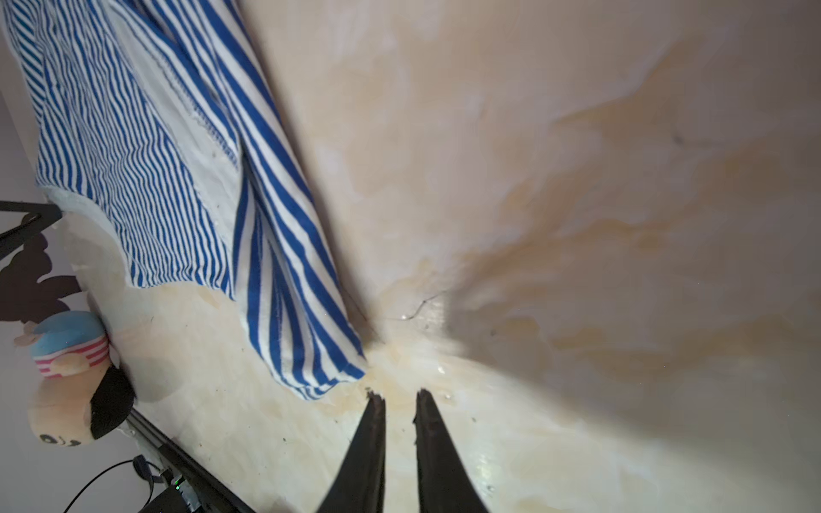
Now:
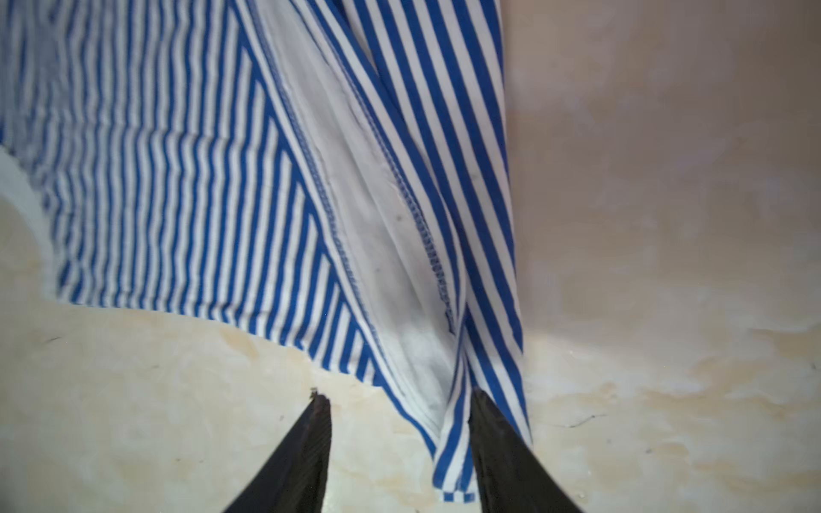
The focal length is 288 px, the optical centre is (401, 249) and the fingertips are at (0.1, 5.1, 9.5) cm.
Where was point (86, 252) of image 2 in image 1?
[136, 253]
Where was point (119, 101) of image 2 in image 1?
[110, 145]
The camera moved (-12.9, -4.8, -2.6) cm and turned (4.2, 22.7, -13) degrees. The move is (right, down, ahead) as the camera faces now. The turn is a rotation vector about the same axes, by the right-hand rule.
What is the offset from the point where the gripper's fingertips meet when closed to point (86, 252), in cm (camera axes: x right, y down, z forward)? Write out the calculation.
Same point in image 1: (136, 253)
Lens distortion: small
With the camera's turn undone = (136, 253) rotated by (-4.2, -22.7, 13) degrees = (-210, 162)
Disparity in x = -210 − 86 = -296 px
Pixels from centre = -210 − 401 = -611 px
Depth = (focal length × move right − pixels from centre × move ahead) / disparity = (288 × (-12.9) − (-611) × (-2.6)) / (-296) = (-3715.2 − 1588.6) / (-296) = -5303.8 / (-296) = 17.9 cm
Right of the camera ≈ -19.7 cm
Down from the camera ≈ 0.3 cm
From the fingertips = (right, down, depth) − fingertips = (-19.7, 0.3, 17.9) − (0.1, 5.1, 9.5) = (-19.8, -4.8, 8.4) cm
Would the fingertips close on that exact spot? no
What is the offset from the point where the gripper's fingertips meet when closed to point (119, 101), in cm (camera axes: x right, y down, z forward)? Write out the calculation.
Same point in image 1: (110, 145)
Lens distortion: small
With the camera's turn undone = (110, 145) rotated by (-4.2, -22.7, 13) degrees = (-203, -27)
Disparity in x = -203 − 119 = -322 px
Pixels from centre = -203 − 401 = -604 px
Depth = (focal length × move right − pixels from centre × move ahead) / disparity = (288 × (-12.9) − (-604) × (-2.6)) / (-322) = (-3715.2 − 1570.4) / (-322) = -5285.6 / (-322) = 16.4 cm
Right of the camera ≈ -16.1 cm
Down from the camera ≈ -7.9 cm
From the fingertips = (right, down, depth) − fingertips = (-16.1, -7.9, 16.4) − (0.1, 5.1, 9.5) = (-16.2, -13.0, 6.9) cm
Would the fingertips close on that exact spot? no
